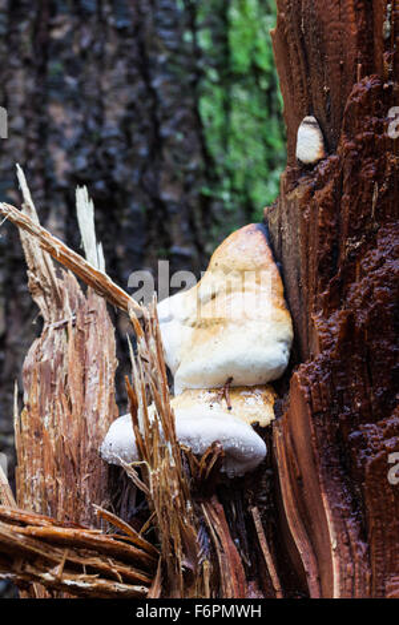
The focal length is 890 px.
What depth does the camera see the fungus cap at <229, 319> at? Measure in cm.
59.1 cm
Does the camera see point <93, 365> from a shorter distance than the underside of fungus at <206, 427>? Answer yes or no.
no
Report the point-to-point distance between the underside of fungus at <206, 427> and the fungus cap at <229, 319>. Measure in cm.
9.0 cm
